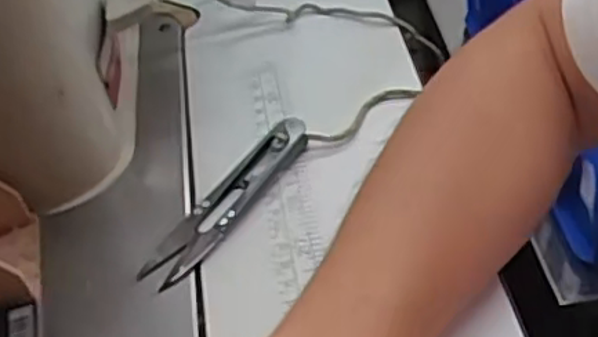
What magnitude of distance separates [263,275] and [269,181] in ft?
0.167

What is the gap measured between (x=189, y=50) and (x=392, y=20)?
0.377 ft

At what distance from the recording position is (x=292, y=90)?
1.411 feet

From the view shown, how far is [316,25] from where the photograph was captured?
18.14 inches

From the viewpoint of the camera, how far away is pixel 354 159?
0.386 metres

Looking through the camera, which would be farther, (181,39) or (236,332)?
(181,39)

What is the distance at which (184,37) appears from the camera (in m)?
0.470

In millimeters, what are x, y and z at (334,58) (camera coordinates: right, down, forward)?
(20, -61, 447)

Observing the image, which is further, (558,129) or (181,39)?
(181,39)

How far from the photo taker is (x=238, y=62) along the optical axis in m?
0.442

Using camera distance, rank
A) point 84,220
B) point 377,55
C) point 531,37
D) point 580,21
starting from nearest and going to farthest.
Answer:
point 580,21, point 531,37, point 84,220, point 377,55

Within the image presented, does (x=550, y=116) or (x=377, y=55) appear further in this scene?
(x=377, y=55)

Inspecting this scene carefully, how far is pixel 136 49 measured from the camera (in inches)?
18.42

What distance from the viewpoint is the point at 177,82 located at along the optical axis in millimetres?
439

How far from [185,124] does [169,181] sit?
1.37 inches

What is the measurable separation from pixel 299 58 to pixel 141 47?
0.096m

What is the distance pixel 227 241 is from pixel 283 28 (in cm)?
15.7

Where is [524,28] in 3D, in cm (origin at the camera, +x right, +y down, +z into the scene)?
(9.5, -5.9, 34.1)

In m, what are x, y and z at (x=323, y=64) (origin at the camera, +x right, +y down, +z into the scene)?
(0.014, -0.057, 0.444)

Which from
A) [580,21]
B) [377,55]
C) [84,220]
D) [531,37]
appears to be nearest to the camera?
[580,21]

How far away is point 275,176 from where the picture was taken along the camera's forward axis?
0.375m

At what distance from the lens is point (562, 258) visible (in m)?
0.608

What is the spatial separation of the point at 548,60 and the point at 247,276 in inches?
6.06
